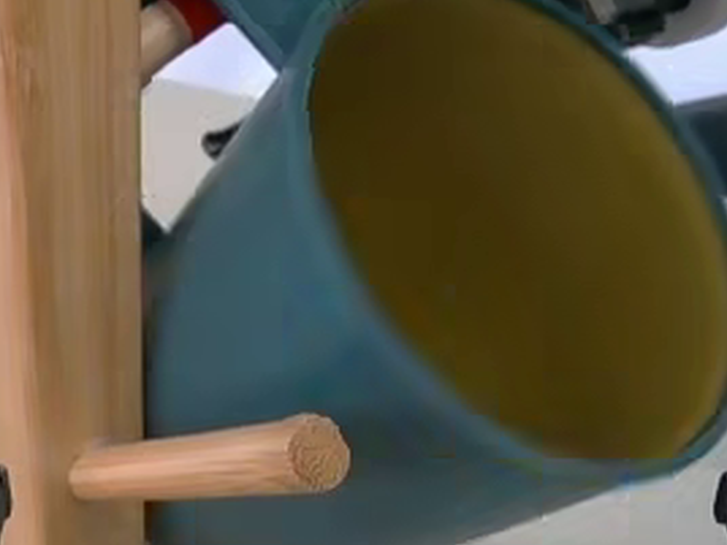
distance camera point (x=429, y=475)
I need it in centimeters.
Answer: The camera is 14.2 centimeters from point (x=429, y=475).
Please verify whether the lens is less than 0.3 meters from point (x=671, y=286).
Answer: Yes.
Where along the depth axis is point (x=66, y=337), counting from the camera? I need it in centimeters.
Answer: That's 15.9 centimeters.
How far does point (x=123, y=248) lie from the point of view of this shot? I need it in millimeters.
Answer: The depth is 162 millimeters.
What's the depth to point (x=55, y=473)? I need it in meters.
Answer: Maybe 0.164 meters.
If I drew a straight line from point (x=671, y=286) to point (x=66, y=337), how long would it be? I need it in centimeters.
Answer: Approximately 9.6 centimeters.
